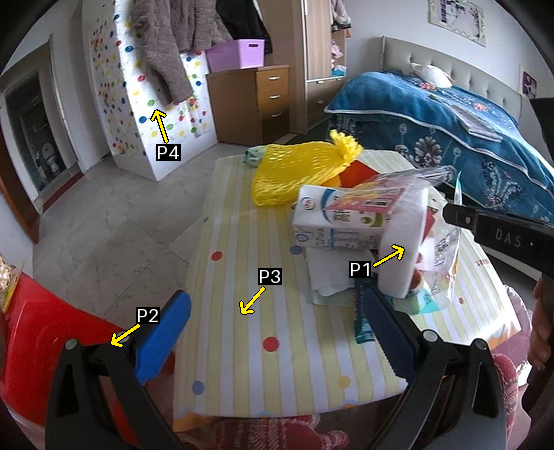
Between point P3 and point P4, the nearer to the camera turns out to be point P3.
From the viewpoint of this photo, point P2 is 0.055 m away.
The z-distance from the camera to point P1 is 0.133 m.
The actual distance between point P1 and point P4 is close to 1.389 m.
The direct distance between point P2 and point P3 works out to 0.154 m.
